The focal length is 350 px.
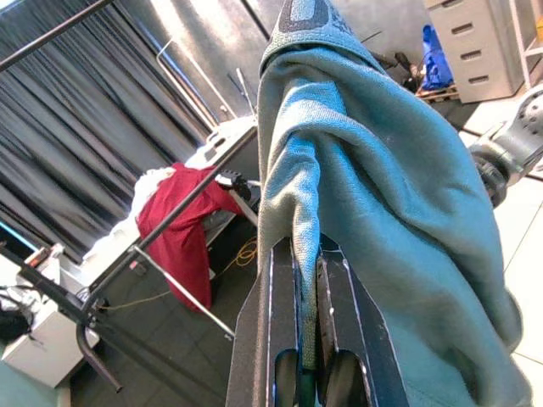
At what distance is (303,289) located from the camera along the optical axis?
0.266 ft

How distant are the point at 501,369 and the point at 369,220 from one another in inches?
3.31

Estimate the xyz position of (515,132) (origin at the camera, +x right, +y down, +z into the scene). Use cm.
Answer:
(26.9, -7.6, 38.4)

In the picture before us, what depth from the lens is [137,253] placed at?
2.851 feet

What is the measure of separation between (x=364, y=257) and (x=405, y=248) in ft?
0.048

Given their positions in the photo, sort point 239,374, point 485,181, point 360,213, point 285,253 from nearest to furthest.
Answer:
point 239,374 < point 285,253 < point 360,213 < point 485,181

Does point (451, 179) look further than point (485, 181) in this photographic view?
No

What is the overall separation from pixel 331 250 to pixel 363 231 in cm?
3.2

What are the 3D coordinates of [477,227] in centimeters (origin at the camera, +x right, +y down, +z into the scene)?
(7.6, 1.0, 12.9)

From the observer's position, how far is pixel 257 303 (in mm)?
75

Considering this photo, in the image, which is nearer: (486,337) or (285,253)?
(285,253)

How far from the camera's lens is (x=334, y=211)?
116 millimetres

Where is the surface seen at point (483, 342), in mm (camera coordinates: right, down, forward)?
(79, 55, 130)

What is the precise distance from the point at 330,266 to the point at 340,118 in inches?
1.92

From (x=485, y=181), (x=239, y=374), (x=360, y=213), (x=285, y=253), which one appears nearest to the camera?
(x=239, y=374)

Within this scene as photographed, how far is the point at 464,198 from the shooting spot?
5.01 inches

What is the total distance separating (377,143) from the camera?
0.112 metres

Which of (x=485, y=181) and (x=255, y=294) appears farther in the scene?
(x=485, y=181)

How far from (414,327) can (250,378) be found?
8.9 cm

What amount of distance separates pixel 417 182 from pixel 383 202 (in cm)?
2.0

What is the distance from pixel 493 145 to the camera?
0.388 meters

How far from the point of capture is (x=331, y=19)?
0.130 metres

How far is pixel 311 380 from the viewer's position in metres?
0.074
